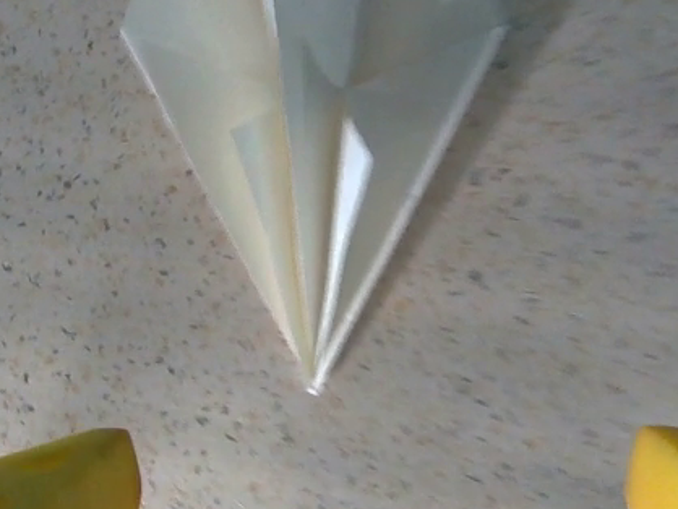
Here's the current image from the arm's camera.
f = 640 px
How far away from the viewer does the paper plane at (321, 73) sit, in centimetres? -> 19.2
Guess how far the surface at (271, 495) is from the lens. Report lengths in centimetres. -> 23.1
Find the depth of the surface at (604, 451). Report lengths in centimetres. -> 20.3
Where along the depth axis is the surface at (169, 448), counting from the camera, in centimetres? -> 23.8
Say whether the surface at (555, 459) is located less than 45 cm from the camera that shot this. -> yes
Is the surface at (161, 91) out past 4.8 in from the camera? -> yes
